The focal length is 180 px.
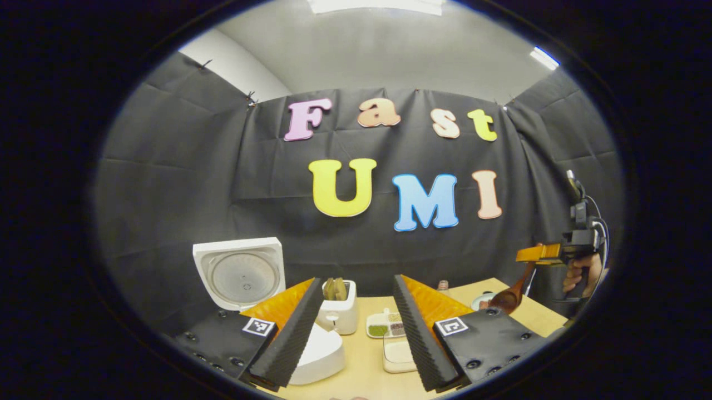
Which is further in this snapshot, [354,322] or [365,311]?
[365,311]

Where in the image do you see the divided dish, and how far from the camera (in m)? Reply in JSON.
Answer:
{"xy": [385, 329], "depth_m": 0.528}

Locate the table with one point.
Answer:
(361, 361)

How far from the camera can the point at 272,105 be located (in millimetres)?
1052

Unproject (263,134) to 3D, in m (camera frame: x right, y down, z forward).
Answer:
(-0.639, -0.539, 1.026)

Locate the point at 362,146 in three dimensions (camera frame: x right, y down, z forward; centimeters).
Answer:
(3.6, -36.9, 98.6)

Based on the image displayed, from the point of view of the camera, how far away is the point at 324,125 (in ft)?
3.343

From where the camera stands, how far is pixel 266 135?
1024 millimetres

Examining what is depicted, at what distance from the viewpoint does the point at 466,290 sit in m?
0.765

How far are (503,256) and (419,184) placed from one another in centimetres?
84.1

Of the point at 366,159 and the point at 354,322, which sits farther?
the point at 366,159

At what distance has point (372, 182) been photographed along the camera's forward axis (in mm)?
967

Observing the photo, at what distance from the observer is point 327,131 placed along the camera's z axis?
101.4 centimetres

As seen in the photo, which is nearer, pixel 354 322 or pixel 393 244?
pixel 354 322

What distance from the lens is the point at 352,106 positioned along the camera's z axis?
1015 mm

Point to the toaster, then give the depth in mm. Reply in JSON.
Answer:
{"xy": [338, 314], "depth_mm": 494}

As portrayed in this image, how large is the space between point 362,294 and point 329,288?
414 mm

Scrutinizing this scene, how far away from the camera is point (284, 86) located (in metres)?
2.133

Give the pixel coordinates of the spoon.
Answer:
[509,297]

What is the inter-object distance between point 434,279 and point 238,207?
131.4 centimetres

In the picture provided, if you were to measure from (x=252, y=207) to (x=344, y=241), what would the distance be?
1.993 feet

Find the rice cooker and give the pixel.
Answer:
(311, 355)
